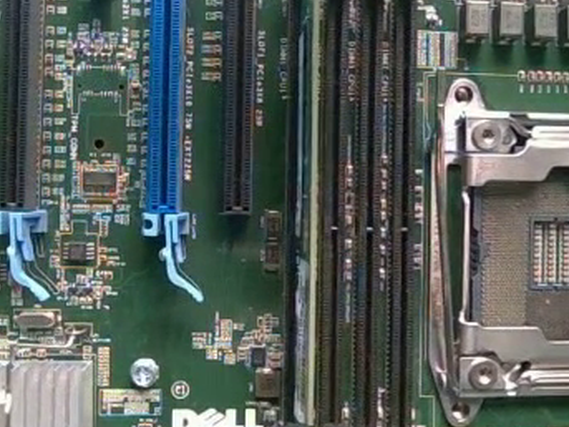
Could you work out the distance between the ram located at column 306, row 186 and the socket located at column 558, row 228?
3.1 in
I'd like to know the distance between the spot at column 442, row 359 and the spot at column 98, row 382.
4.0 in
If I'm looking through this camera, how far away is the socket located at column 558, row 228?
7.8 in
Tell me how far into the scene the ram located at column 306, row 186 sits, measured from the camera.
7.5 in
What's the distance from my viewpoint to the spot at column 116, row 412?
7.5 in
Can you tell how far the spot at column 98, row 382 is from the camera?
7.5 in
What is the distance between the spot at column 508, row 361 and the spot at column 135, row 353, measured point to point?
4.3 in
